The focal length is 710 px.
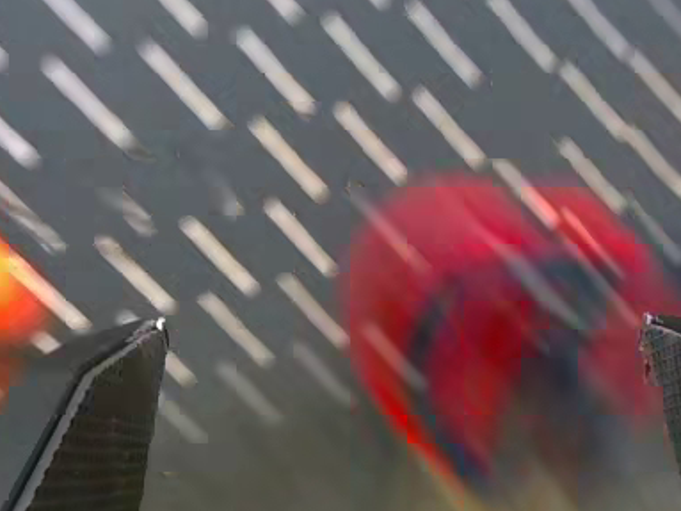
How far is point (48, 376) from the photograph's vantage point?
7.8cm

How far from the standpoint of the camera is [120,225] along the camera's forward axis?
0.198m

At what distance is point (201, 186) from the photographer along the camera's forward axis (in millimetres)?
199

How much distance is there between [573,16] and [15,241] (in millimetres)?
170

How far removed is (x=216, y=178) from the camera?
0.652 ft

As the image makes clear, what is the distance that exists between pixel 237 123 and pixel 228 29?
0.081ft

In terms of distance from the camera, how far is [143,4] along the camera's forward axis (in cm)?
18.1

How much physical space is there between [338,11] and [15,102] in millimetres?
88

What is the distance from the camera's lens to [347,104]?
0.653ft

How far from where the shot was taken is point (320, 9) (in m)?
0.189

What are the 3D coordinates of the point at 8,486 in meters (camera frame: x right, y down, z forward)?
(-0.030, 0.021, 0.062)

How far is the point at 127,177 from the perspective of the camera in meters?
0.194

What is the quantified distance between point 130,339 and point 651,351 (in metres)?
0.078

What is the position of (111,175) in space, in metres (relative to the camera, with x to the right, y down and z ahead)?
(-0.063, -0.022, 0.193)

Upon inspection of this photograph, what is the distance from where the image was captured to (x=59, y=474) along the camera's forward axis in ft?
0.217

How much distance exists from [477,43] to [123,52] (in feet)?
0.318

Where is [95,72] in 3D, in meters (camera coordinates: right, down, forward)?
(-0.064, -0.048, 0.184)

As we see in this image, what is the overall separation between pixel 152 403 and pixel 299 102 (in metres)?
0.118
